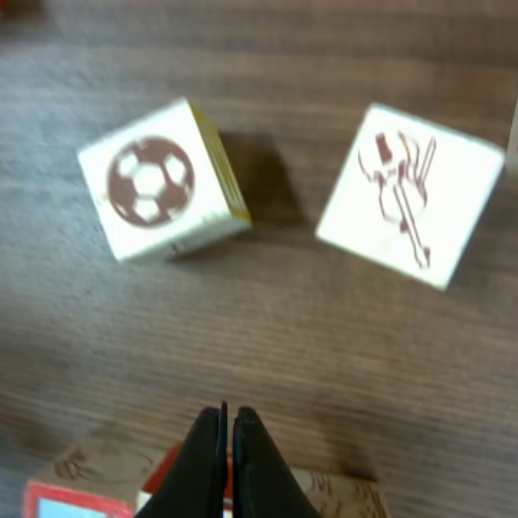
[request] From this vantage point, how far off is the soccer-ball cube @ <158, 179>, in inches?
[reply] 4.2in
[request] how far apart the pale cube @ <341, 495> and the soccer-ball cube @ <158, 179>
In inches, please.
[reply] 3.6in
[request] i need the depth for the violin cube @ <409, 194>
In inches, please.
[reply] 3.8in
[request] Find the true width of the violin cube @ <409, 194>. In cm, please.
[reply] 2.9cm
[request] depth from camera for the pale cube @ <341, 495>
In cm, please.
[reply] 11.9cm
